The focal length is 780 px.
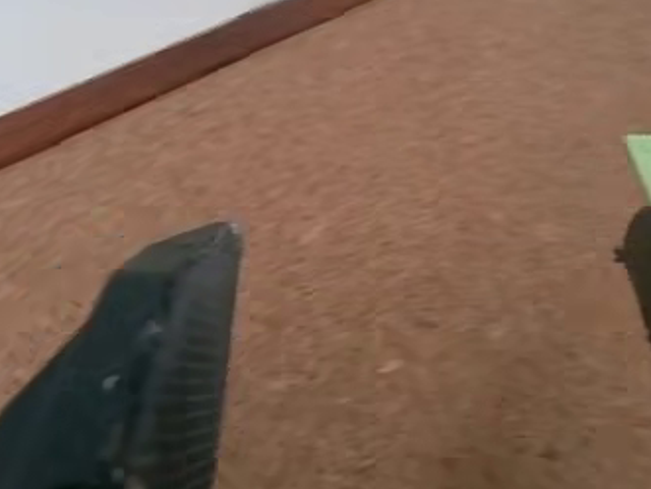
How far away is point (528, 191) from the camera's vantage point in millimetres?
200

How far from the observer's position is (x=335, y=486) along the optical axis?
0.144m

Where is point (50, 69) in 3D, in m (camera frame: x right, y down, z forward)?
(-0.086, -0.055, 0.243)

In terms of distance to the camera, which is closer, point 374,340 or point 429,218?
point 374,340

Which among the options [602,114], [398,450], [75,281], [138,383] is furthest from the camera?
[602,114]

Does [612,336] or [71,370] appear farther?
[612,336]

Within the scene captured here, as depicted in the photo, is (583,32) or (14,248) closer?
(14,248)

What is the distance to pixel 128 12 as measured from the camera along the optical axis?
0.269 meters

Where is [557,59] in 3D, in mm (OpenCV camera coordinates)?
(76, -61, 246)

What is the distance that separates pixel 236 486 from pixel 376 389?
33 mm

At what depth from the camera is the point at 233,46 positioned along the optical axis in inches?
9.48

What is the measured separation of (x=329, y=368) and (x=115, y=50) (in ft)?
0.475

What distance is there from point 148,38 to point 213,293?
0.617 ft

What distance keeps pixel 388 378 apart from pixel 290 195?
58mm

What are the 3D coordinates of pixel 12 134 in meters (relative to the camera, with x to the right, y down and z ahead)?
(-0.081, -0.029, 0.206)

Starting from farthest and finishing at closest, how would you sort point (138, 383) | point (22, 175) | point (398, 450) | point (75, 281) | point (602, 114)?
point (602, 114) → point (22, 175) → point (75, 281) → point (398, 450) → point (138, 383)

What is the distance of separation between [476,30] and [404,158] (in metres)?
0.076

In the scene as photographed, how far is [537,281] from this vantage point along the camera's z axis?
17.9cm

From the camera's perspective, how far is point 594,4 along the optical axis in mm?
273

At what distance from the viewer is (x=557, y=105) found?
228 mm

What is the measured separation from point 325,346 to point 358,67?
0.106 m

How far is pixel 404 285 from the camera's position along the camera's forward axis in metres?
0.177

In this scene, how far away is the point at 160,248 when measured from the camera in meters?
0.096
